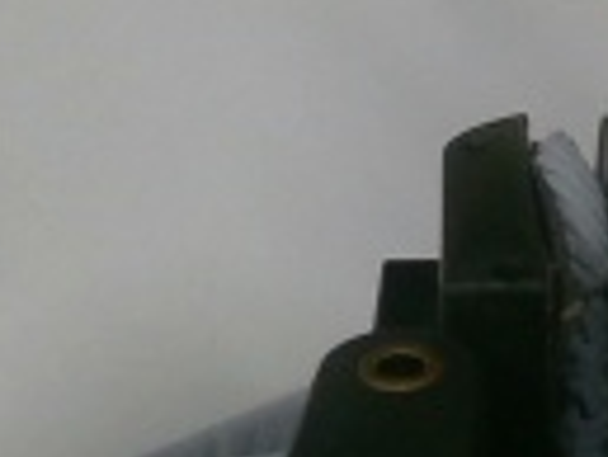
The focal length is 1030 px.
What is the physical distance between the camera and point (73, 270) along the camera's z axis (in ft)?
0.709

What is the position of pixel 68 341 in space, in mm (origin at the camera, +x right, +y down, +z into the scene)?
(-44, 21, 209)

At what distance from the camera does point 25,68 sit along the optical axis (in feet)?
0.785

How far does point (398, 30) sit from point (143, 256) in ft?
0.250

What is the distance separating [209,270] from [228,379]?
0.023 m

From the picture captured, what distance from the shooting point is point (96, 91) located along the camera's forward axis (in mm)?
235

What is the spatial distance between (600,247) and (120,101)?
15.6cm

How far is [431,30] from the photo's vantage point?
9.17 inches

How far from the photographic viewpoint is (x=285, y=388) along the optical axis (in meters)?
0.200

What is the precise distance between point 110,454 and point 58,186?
0.195 ft

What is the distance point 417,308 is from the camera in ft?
0.302

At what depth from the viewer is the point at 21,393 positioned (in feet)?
0.675

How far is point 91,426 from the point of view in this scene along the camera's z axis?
0.201m

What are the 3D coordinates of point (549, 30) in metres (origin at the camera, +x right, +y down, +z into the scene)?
(0.057, -0.046, 0.229)

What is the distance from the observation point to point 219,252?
0.214m

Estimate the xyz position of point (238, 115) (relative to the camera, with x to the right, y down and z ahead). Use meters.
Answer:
(-0.014, -0.025, 0.228)
